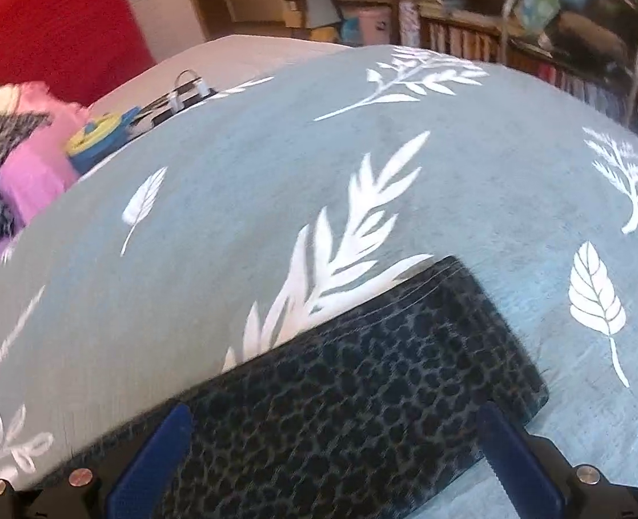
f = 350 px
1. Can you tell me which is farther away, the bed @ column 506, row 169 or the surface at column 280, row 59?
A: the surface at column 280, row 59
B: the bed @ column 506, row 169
A
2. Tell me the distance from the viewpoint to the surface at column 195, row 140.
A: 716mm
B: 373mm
B
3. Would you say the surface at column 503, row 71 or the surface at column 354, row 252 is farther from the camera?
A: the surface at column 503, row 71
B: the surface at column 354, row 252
A
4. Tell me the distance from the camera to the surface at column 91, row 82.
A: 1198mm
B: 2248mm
B
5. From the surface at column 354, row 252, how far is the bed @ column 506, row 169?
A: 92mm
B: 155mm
B
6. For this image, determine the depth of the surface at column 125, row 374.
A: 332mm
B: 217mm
B
